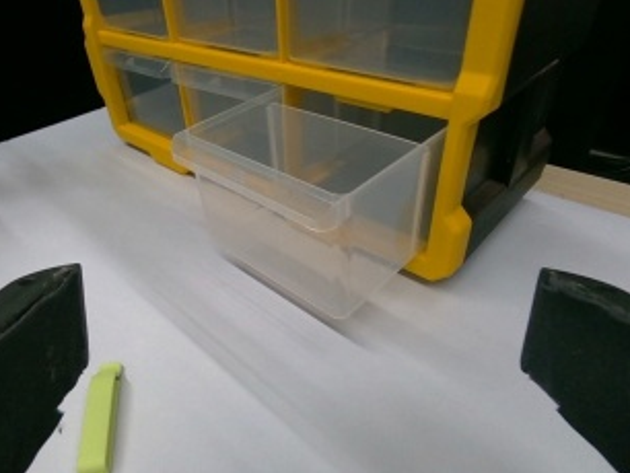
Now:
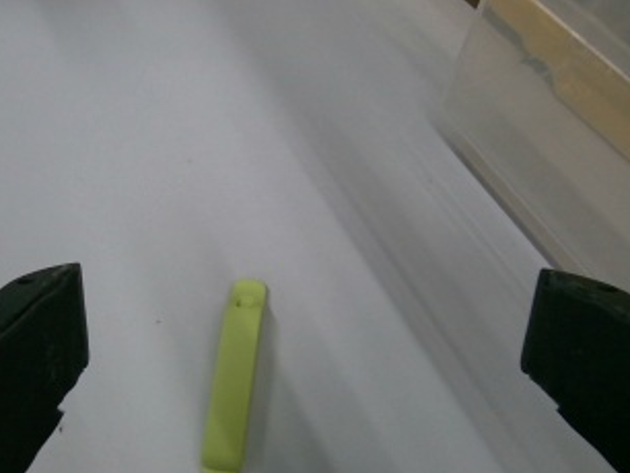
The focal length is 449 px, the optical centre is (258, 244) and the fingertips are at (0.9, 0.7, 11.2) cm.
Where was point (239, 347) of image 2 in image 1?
[101, 400]
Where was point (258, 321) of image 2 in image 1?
[114, 381]
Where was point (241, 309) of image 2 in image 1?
[104, 379]
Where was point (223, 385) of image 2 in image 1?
[91, 423]
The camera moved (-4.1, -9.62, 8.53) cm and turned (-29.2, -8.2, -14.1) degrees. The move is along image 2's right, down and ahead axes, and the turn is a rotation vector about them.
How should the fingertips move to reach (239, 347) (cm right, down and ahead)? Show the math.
In image 1: (101, 400)
Lens distortion: small
Without the rotation = (101, 400) rotated by (29.2, 8.2, 14.1) degrees = (170, 132)
Parallax in y = 132 - 347 = -215 px
Pixels from centre = 132 - 244 = -112 px
Depth = (focal length × move down - pixels from centre × move ahead) / parallax = (449 × (-9.62) - (-112) × 8.53) / (-215) = (-4319.38 - (-955.36)) / (-215) = -3364.02 / (-215) = 15.6 cm
Right of the camera = (x - centre x) × depth / focal length = (239 - 258) × 15.6 / 449 = -0.7 cm
Down from the camera = (y - centre y) × depth / focal length = (347 - 244) × 15.6 / 449 = 3.6 cm
Offset = (right, down, depth) - fingertips = (-0.7, 3.6, 15.6) - (0.9, 0.7, 11.2) = (-1.6, 2.9, 4.4) cm
Between the fingers? no
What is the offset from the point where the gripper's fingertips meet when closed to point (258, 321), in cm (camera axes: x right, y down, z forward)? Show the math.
In image 1: (114, 381)
Lens distortion: small
Without the rotation = (114, 381) rotated by (29.2, 8.2, 14.1) degrees = (184, 118)
Parallax in y = 118 - 321 = -203 px
Pixels from centre = 118 - 244 = -126 px
Depth = (focal length × move down - pixels from centre × move ahead) / parallax = (449 × (-9.62) - (-126) × 8.53) / (-203) = (-4319.38 - (-1074.78)) / (-203) = -3244.6 / (-203) = 16.0 cm
Right of the camera = (x - centre x) × depth / focal length = (258 - 258) × 16.0 / 449 = 0.0 cm
Down from the camera = (y - centre y) × depth / focal length = (321 - 244) × 16.0 / 449 = 2.7 cm
Offset = (right, down, depth) - fingertips = (0.0, 2.7, 16.0) - (0.9, 0.7, 11.2) = (-0.9, 2.0, 4.8) cm
Between the fingers? no
